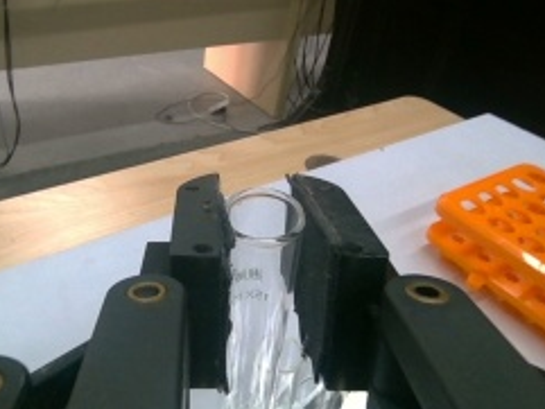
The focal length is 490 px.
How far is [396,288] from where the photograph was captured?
77mm

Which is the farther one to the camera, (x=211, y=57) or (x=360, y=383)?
(x=211, y=57)

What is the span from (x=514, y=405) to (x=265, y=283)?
0.045 meters

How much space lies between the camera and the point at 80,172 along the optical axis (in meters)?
1.521

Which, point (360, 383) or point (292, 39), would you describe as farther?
point (292, 39)

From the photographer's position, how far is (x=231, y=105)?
82.05 inches

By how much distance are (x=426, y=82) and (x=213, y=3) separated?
723 millimetres

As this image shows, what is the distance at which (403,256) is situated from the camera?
38.9cm

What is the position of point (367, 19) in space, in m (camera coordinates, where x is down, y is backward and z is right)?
(-0.519, -1.424, 0.259)

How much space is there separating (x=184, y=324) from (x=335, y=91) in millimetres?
1553

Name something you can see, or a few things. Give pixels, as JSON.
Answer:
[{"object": "clear glass test tube", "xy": [252, 301]}]

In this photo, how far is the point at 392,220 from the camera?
425mm

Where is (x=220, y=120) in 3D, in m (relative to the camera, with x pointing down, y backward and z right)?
(-0.332, -1.943, -0.211)

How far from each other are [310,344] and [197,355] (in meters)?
0.021

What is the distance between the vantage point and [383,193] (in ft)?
1.500

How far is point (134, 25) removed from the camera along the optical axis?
1.499 metres

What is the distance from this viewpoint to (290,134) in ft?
1.849

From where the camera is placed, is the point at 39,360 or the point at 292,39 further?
the point at 292,39
